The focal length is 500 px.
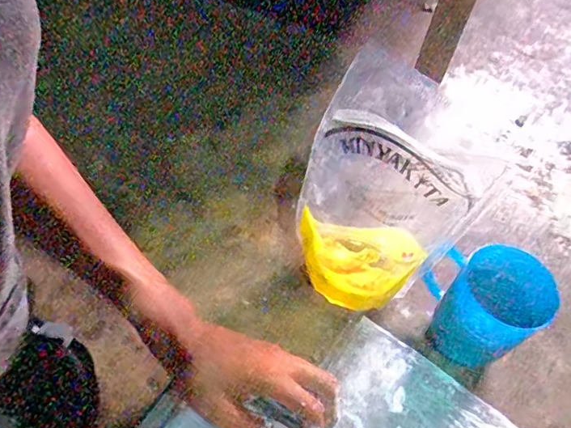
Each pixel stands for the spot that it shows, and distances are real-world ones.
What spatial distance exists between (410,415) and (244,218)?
262 millimetres

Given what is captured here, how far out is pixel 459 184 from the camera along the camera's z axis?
1.184ft

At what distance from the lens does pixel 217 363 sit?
394mm

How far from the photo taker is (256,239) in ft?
1.866

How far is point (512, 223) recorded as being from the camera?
0.590m

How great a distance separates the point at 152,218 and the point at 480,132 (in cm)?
44.9

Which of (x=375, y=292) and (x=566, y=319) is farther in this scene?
(x=566, y=319)

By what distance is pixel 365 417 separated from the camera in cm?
45.1

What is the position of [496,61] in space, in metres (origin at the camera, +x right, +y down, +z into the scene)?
(0.319, -0.229, 0.747)

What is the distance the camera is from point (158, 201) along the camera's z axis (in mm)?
559

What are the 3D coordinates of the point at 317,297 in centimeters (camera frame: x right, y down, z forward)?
(3.3, 8.5, 51.4)

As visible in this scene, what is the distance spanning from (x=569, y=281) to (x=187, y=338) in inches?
16.83

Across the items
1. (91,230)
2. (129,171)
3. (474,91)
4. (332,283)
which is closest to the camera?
(91,230)

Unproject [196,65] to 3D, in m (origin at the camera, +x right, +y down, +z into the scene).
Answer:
(-0.087, -0.144, 0.490)

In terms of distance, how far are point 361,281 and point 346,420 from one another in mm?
123

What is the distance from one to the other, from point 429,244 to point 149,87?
1.038ft

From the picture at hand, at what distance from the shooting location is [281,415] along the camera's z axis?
39.3cm

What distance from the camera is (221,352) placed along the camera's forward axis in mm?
395

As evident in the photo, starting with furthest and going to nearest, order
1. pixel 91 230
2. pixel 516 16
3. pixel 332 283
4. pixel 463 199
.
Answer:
pixel 516 16, pixel 332 283, pixel 91 230, pixel 463 199

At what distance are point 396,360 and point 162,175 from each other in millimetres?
313

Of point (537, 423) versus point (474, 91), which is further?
point (474, 91)

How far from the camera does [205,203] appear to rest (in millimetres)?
562
